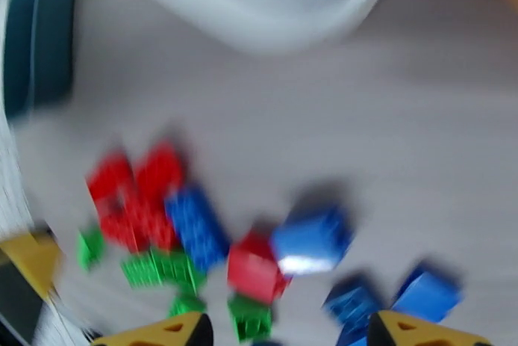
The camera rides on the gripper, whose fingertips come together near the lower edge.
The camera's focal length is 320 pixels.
- How far is the small green brick seen at x=250, y=315 in front of your fingers, counting only the direction they point?
- 4.0 in
- How far is the small red studded plastic brick seen at x=254, y=276 in front of your fingers, counting only the direction they point?
- 3.9 in
- Does the small red studded plastic brick seen at x=254, y=276 appear on the left or right relative to the tool tip?
- left
